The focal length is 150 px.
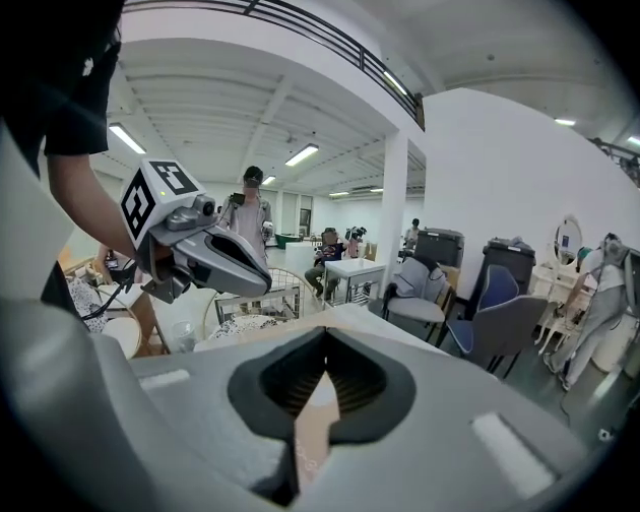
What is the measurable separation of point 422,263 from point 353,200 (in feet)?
16.118

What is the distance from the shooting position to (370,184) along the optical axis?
15.203ft

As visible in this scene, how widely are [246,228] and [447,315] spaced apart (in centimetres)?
190.3

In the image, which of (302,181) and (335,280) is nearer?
(335,280)

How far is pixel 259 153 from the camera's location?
3131mm

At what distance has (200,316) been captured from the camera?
174.7 cm

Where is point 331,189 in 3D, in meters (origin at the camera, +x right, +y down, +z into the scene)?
(0.426, -2.481, 5.385)

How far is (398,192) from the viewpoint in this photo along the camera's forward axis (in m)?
1.810

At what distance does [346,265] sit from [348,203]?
4387 millimetres

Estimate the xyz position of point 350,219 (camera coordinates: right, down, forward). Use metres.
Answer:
(1.226, -1.431, 5.866)

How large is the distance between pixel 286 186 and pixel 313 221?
1.655m

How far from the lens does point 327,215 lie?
5866 mm

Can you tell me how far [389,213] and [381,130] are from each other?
59.80 inches

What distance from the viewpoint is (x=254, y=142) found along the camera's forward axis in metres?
2.316

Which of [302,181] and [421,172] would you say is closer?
[421,172]

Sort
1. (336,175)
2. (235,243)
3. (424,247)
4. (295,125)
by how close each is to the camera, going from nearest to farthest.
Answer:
(235,243), (424,247), (295,125), (336,175)

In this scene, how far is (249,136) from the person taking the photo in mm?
2320

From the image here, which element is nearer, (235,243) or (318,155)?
(235,243)

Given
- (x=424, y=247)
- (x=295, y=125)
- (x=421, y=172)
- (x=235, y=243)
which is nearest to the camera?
(x=235, y=243)

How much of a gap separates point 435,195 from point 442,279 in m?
1.849

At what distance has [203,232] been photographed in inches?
6.29

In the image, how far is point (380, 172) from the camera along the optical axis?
12.935ft

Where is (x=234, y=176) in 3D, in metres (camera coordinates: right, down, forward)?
(-3.030, -2.771, 4.605)
